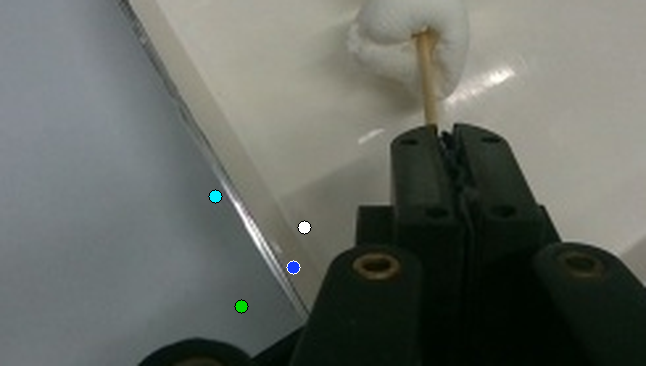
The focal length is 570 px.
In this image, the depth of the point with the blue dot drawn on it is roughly 12.1 centimetres.
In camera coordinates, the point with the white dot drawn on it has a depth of 12.9 centimetres.
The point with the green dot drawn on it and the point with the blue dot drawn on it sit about 1.4 centimetres from each other.
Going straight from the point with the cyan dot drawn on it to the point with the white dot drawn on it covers 2.2 centimetres.
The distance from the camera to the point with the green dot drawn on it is 12.4 centimetres.
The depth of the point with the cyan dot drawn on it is 13.4 centimetres.
